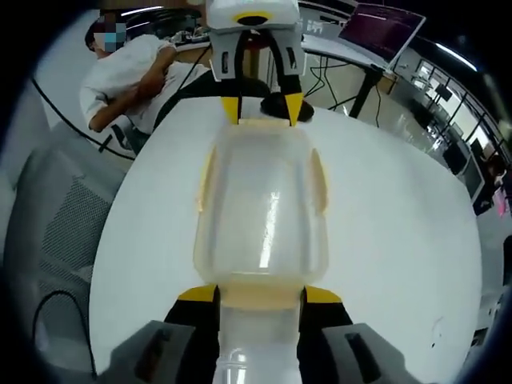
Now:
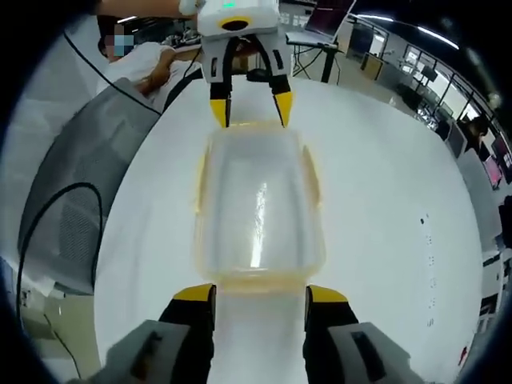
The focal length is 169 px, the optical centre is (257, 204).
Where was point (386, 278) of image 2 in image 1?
out of view
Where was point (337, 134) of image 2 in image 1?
[391, 256]
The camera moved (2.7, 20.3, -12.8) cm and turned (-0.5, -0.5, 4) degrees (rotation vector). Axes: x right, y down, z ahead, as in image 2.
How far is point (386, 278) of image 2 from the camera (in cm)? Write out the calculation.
Match in image 1: out of view, so can't triangulate
Estimated depth ≈ 17.2 cm
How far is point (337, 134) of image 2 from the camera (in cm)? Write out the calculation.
Match in image 1: (391, 256)
Lens distortion: too large to triangulate
Estimated depth ≈ 29.8 cm
